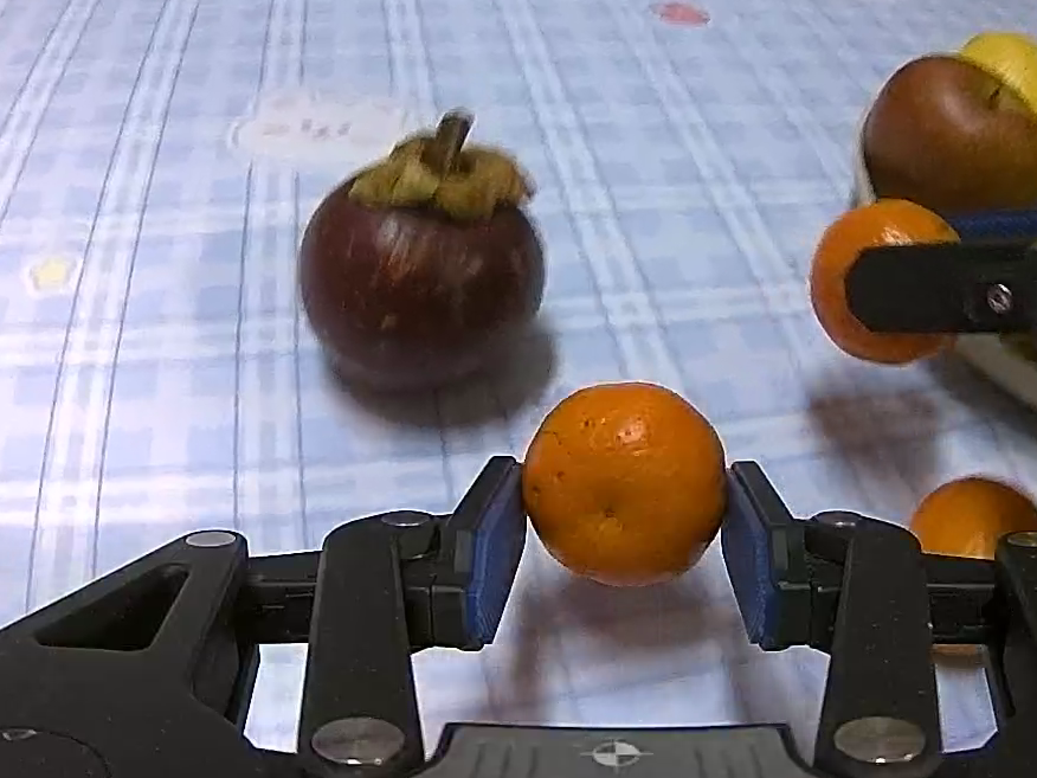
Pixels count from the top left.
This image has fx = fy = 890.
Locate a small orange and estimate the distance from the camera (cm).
624,497, 13 centimeters
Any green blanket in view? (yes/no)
No.
